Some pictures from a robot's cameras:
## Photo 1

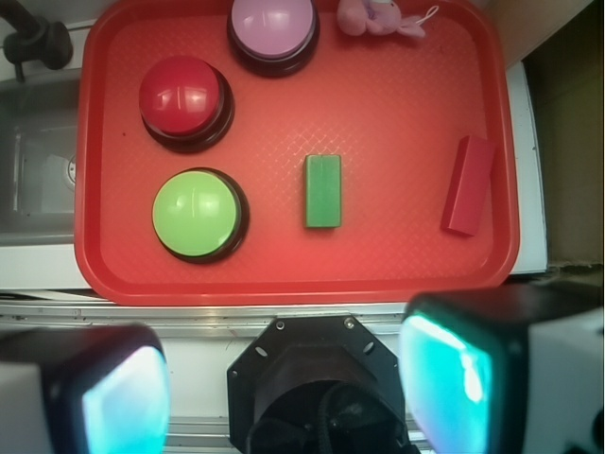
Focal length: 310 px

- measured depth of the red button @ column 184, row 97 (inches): 10.0
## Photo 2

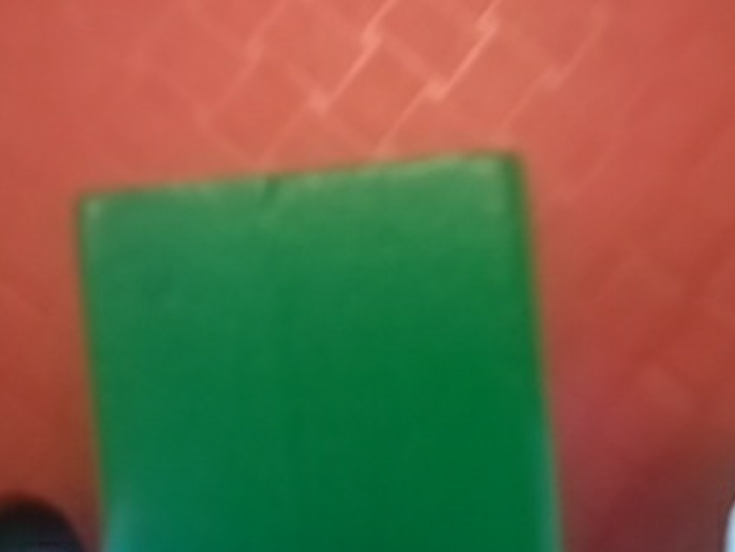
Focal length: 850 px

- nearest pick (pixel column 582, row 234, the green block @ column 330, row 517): green block @ column 330, row 517
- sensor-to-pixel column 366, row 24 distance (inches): 3.3
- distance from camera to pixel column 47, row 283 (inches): 3.3
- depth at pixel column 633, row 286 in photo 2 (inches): 3.3
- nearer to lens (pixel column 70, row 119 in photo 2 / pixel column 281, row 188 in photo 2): pixel column 281, row 188 in photo 2
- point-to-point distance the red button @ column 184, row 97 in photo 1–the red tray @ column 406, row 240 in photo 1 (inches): 9.1
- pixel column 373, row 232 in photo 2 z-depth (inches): 2.1
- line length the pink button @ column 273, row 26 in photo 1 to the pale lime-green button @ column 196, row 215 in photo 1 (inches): 6.9
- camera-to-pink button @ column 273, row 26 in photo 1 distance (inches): 10.3
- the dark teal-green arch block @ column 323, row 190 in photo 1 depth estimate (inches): 10.3
